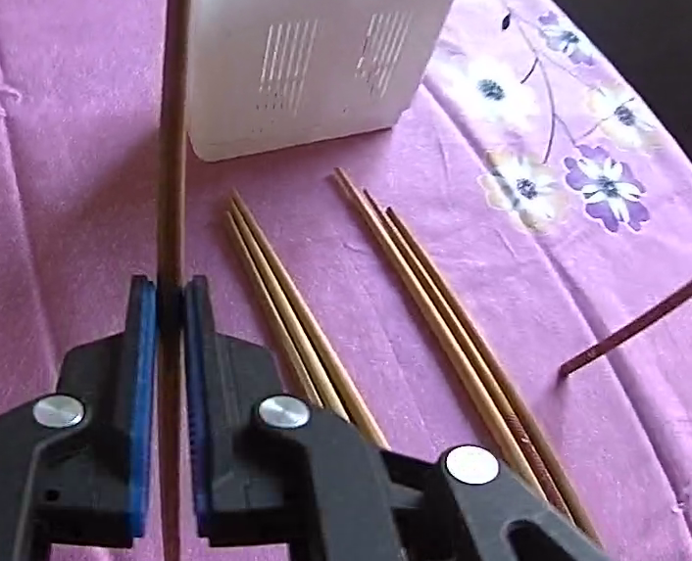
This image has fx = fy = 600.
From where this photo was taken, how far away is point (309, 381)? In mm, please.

Roughly 271 millimeters.

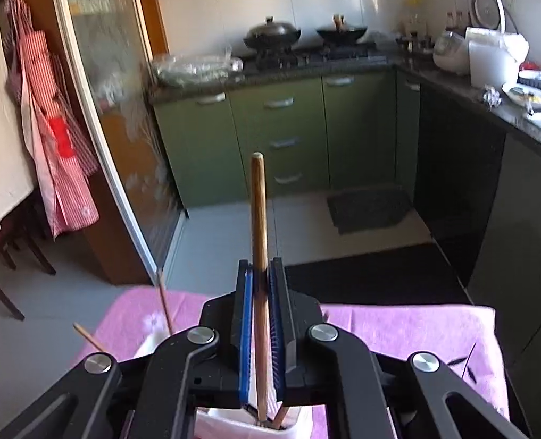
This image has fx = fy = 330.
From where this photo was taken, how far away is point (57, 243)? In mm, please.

Roughly 1910 millimeters.

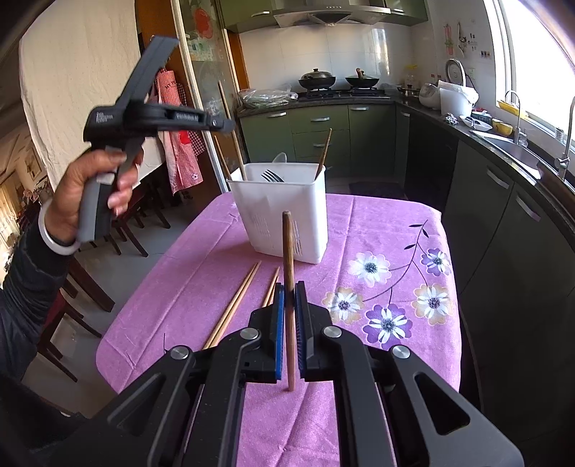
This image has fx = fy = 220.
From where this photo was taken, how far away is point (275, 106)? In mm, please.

Roughly 1520 millimeters.

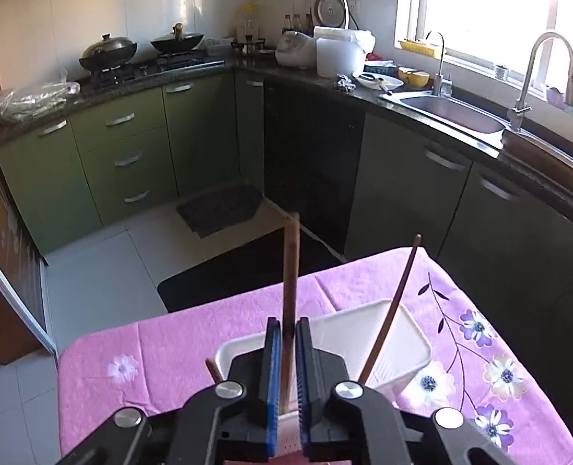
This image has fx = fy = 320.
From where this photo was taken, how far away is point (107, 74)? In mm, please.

Roughly 1351 millimeters.

